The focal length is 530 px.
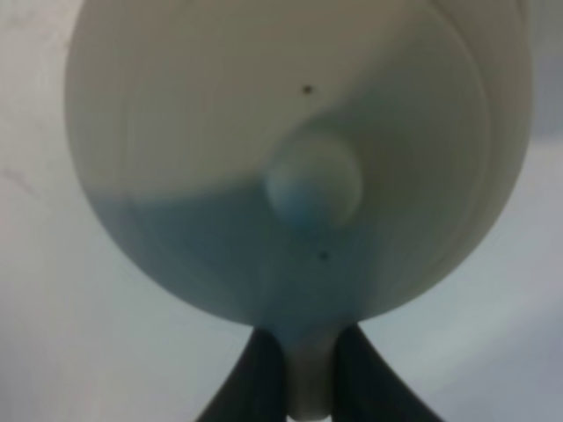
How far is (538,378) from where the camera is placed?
23.5cm

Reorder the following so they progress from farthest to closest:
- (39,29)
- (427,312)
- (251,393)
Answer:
(427,312) > (39,29) > (251,393)

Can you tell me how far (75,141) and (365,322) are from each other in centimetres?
12.8

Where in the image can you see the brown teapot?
(265, 133)

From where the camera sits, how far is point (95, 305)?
8.18 inches

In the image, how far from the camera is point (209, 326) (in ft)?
0.706

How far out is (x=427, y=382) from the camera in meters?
0.235

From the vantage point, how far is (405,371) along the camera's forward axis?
23.1 cm

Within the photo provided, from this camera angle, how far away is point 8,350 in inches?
8.62

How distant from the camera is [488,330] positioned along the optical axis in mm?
220

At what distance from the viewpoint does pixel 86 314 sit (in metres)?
0.210

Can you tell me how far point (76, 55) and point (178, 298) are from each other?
0.290ft

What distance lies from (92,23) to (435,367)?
0.609 feet

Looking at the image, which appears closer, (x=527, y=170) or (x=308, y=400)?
(x=308, y=400)

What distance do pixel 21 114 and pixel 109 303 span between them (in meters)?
0.078

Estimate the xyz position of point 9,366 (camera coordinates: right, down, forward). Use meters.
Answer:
(-0.113, 0.064, 0.223)

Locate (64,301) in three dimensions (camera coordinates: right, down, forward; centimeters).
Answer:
(-8.3, 3.4, 20.6)
